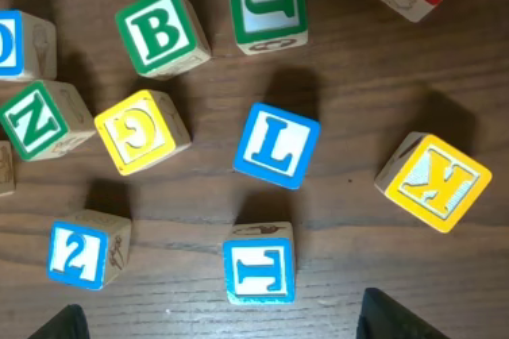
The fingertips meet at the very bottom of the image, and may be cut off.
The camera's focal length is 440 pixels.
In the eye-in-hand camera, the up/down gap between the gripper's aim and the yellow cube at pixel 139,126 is 0.010 m up.
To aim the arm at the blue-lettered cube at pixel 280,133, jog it 0.028 m right and 0.011 m up.
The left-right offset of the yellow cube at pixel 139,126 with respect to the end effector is 0.033 m left.
